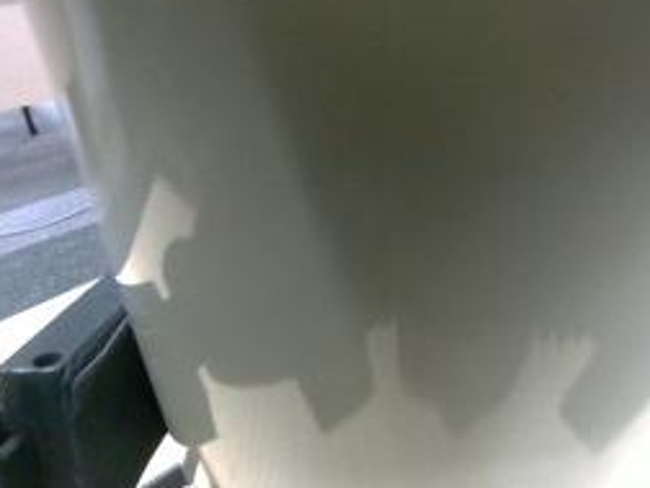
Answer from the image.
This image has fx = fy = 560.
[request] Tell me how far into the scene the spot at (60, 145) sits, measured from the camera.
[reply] 79.2 in
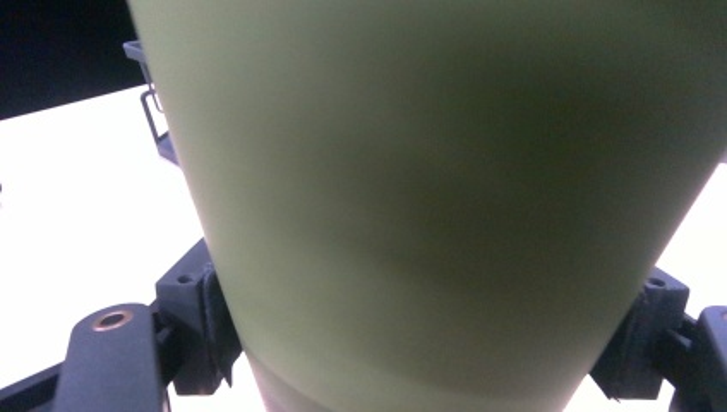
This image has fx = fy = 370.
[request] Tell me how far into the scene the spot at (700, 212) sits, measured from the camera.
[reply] 11.5 in
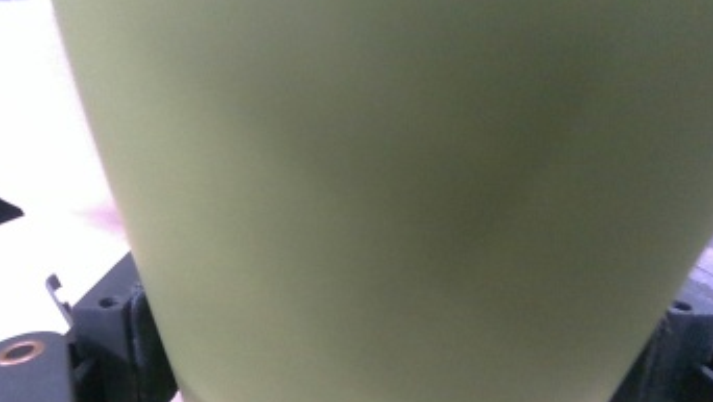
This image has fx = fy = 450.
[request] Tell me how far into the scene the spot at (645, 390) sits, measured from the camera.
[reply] 2.8 in
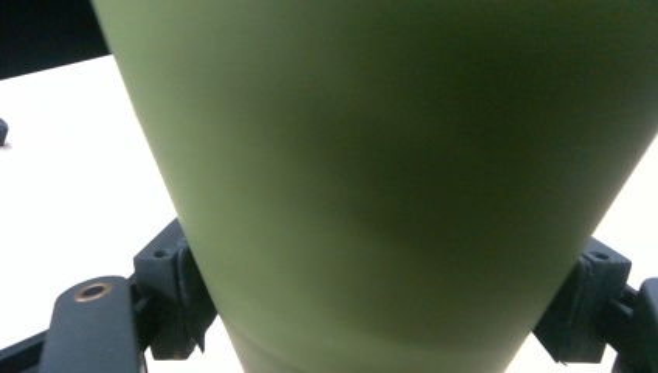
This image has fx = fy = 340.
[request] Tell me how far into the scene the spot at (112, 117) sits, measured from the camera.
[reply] 13.6 in
